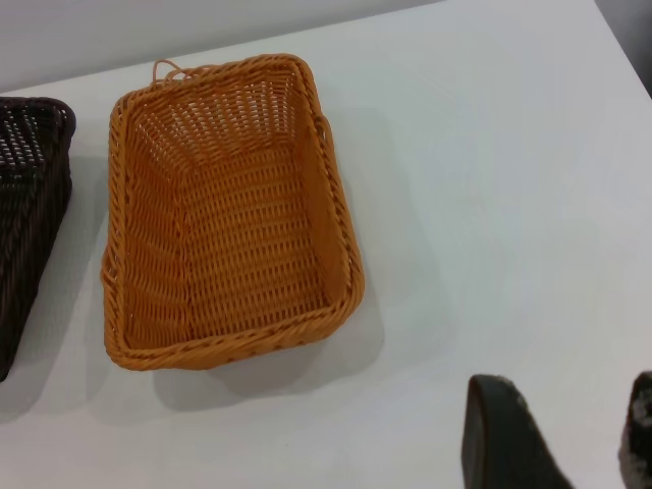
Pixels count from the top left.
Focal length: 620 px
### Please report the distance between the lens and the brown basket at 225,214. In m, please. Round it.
0.60m.

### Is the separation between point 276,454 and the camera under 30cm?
No.

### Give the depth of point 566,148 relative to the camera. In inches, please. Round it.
23in.

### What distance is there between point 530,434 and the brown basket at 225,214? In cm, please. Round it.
52cm.

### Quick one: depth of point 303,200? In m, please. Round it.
0.59m.

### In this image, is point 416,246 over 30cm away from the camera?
Yes.

